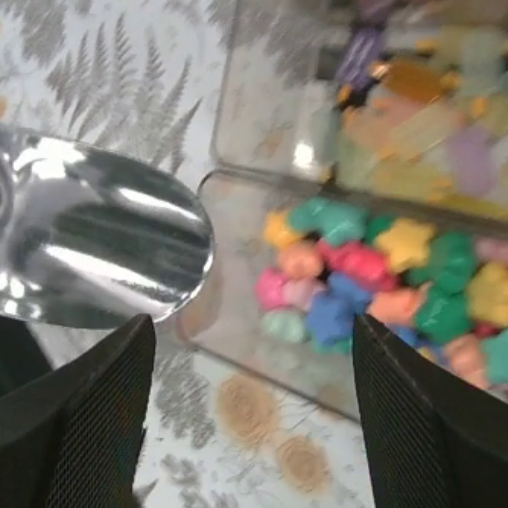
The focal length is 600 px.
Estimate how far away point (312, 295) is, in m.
0.274
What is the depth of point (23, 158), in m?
0.183
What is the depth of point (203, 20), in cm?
34.4
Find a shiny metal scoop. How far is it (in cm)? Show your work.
Position in the image: (22, 224)
Edges: (6, 314), (45, 137)
Apparent size = √((45 - 6)² + (314 - 137)²) = 181 px
Real size ≈ 5.7 cm
Depth = focal length · real size / apparent size = 600 · 5.7 / 181 = 18.9 cm
